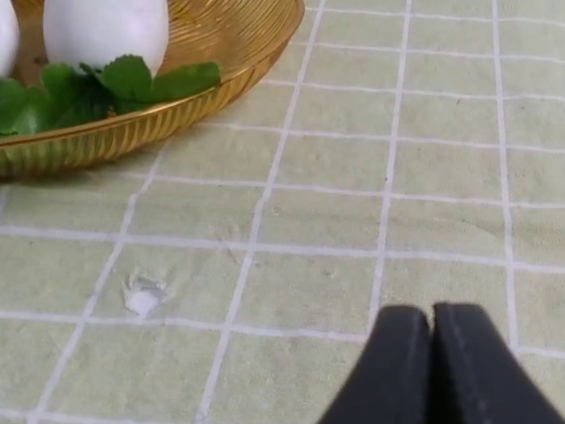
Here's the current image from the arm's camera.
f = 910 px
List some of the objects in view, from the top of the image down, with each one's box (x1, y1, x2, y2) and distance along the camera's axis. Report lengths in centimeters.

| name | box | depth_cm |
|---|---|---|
| green leaf | [96, 55, 153, 103] | 36.1 |
| green leaf | [150, 62, 221, 103] | 36.7 |
| green leaf | [41, 64, 114, 128] | 36.8 |

